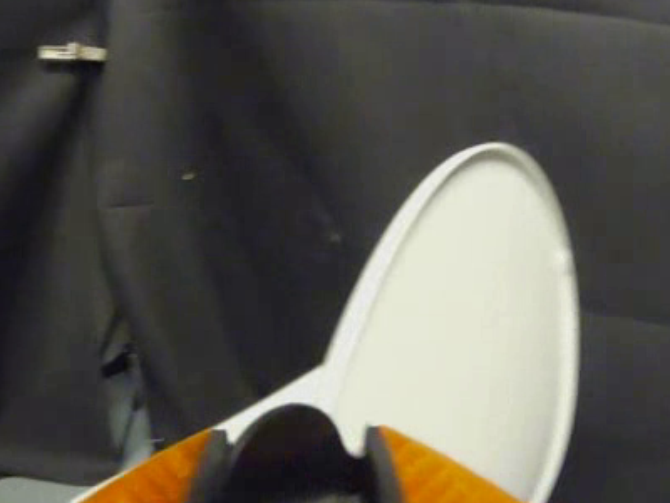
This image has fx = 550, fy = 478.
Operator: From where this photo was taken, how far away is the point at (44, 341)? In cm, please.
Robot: Estimated at 97.2 cm.
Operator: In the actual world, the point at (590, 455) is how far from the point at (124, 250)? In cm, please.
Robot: Somewhere around 94.2 cm.
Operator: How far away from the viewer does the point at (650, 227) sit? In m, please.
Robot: I'd estimate 0.574 m.
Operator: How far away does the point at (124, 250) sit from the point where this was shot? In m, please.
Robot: I'd estimate 1.056 m.
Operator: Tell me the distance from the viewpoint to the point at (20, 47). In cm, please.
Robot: Its depth is about 75.5 cm.
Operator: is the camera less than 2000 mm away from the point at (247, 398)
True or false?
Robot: true
